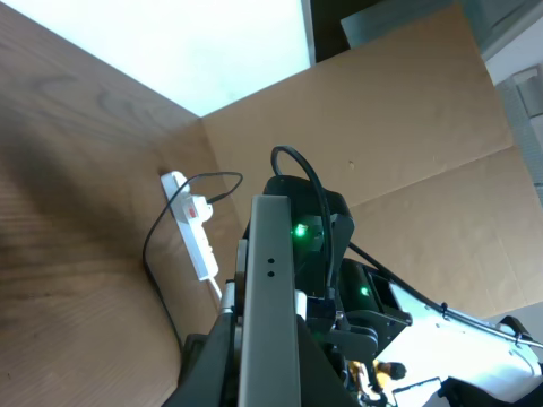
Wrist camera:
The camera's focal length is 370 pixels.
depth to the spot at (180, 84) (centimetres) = 84.1
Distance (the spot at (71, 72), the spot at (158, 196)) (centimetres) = 22.9
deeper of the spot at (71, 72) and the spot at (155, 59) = spot at (155, 59)
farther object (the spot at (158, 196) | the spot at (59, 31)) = spot at (158, 196)
